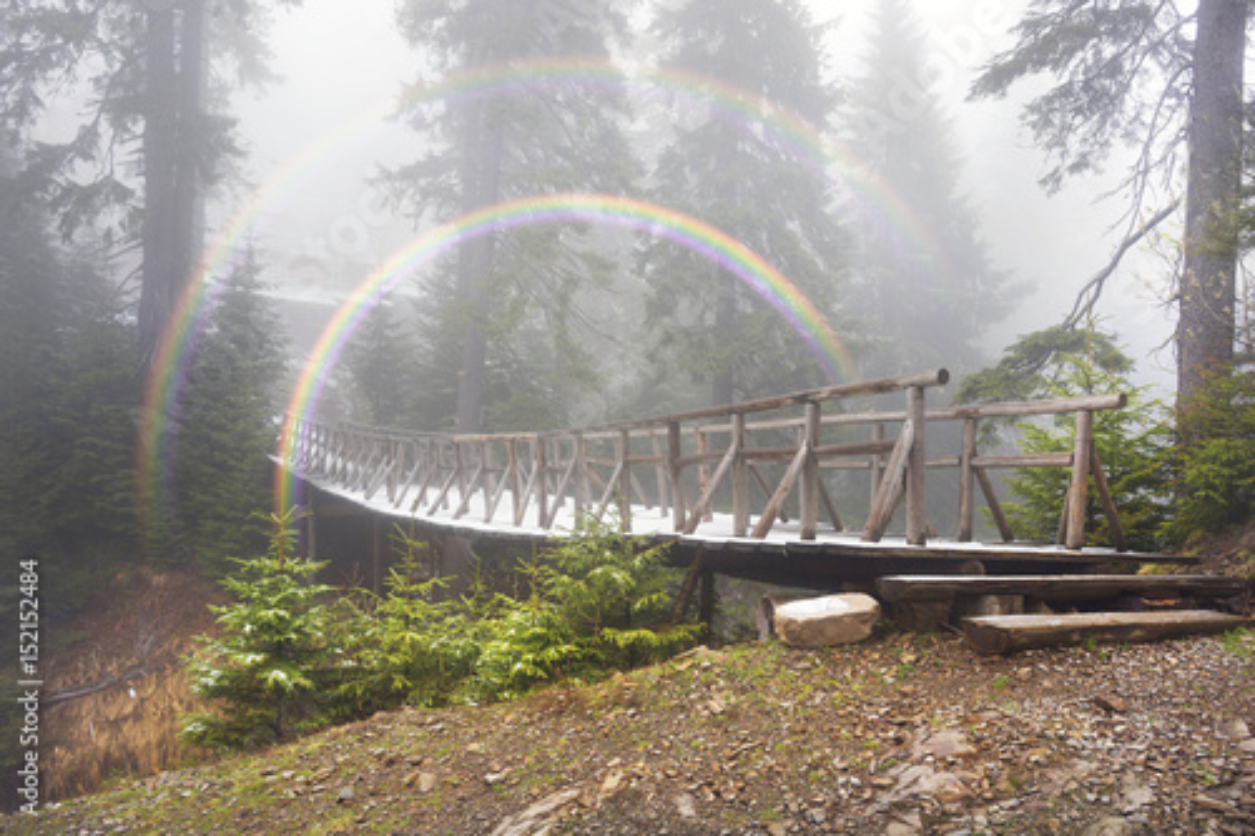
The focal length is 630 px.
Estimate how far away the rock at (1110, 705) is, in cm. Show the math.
Opposite edges: (1090, 700), (1126, 707)
Actual size ≈ 19.0 cm
Size in the image = √((1126 − 1090)² + (707 − 700)²) = 37 px
Distance from the camera = focal length × actual size / size in the image = 630 × 19.0 / 37 = 323.5 cm
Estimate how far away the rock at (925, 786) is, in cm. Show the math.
Opposite edges: (879, 795), (970, 793)
Actual size ≈ 39.3 cm
Size in the image = √((970 − 879)² + (795 − 793)²) = 91 px
Distance from the camera = focal length × actual size / size in the image = 630 × 39.3 / 91 = 272.1 cm
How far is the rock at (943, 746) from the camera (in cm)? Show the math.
Opposite edges: (912, 755), (974, 747)
Actual size ≈ 29.7 cm
Size in the image = √((974 − 912)² + (755 − 747)²) = 63 px
Distance from the camera = focal length × actual size / size in the image = 630 × 29.7 / 63 = 297.0 cm
